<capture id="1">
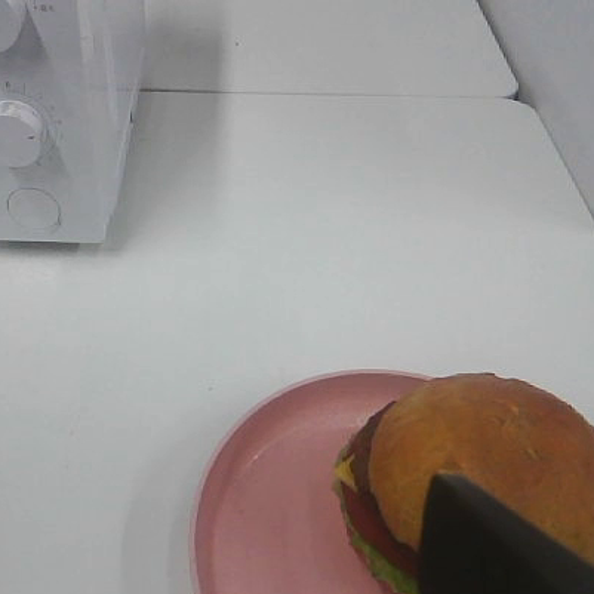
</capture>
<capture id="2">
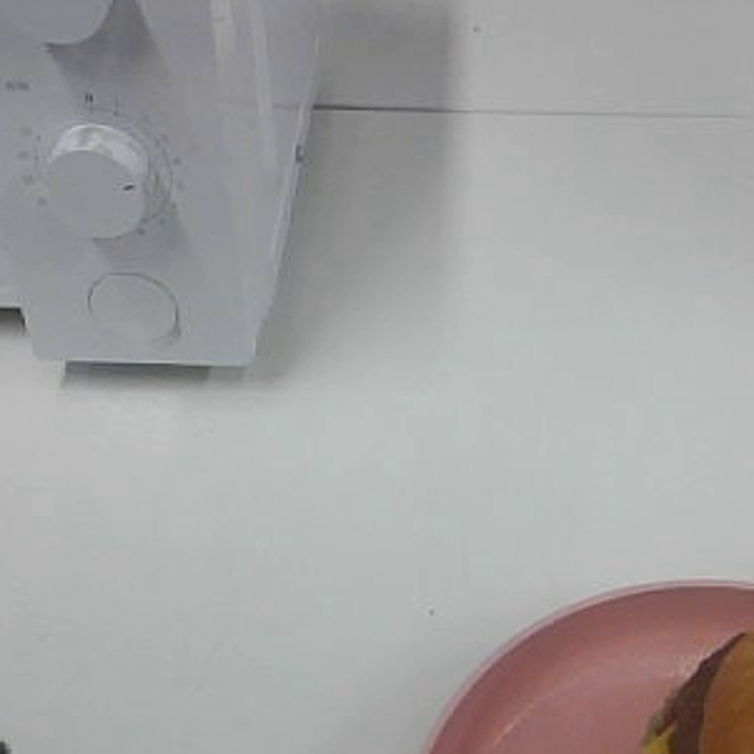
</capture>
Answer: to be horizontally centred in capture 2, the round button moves right.
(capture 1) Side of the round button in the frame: left.
